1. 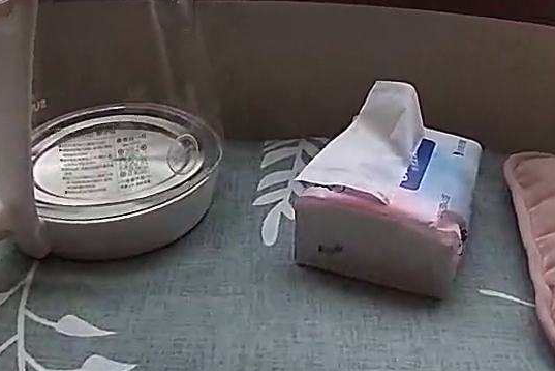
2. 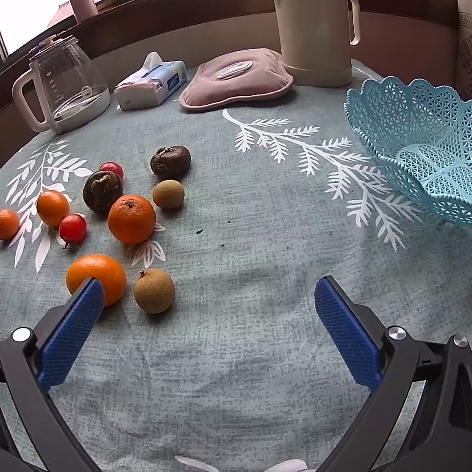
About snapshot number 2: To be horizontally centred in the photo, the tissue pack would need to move right.
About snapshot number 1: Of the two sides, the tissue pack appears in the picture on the right.
